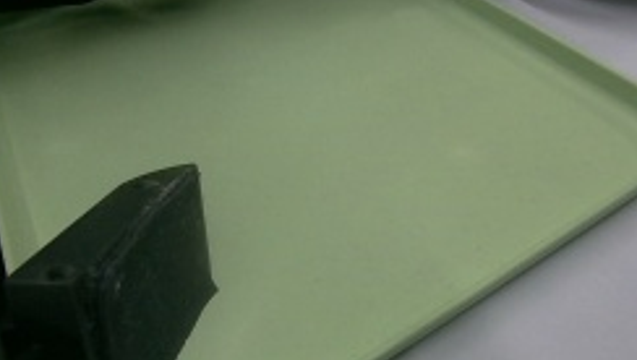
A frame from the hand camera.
Q: I want to know how far the spot at [554, 48] is from the camera.
[1] 16.8 cm [2] 27.9 cm
A: [2]
Q: I want to know how far the spot at [510, 272] is from the camera.
[1] 13.5 cm [2] 19.4 cm [3] 9.4 cm
A: [2]
Q: I want to know how far the spot at [434, 233] is from the camera.
[1] 22.0 cm [2] 35.9 cm
A: [1]
Q: I want to know how far the spot at [118, 11] is from the camera.
[1] 41.0 cm [2] 24.6 cm
A: [1]
Q: I want to know how far the spot at [254, 110] is from the camera.
[1] 30.0 cm [2] 55.2 cm [3] 101.3 cm [4] 186.1 cm
A: [1]
